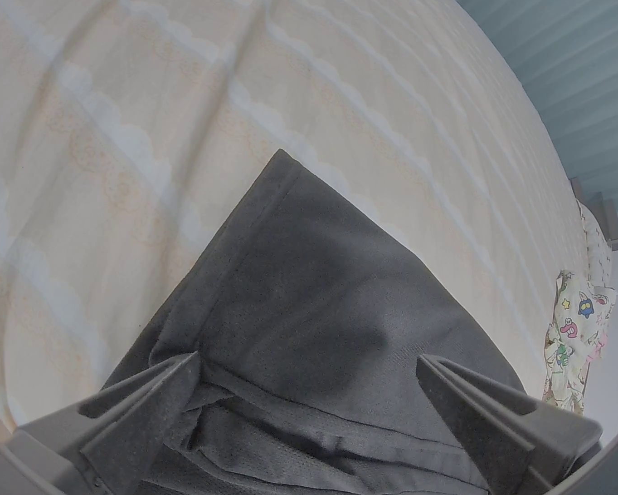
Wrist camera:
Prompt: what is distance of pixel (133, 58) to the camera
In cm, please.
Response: Roughly 9 centimetres.

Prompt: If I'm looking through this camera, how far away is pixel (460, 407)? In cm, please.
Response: I'd say 6 centimetres.

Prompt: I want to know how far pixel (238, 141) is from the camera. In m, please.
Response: It's about 0.12 metres away.

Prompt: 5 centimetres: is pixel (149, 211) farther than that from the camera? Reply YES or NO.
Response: YES

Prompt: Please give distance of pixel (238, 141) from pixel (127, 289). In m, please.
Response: 0.09 metres or so.

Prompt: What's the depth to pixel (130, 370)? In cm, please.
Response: I'd estimate 8 centimetres.

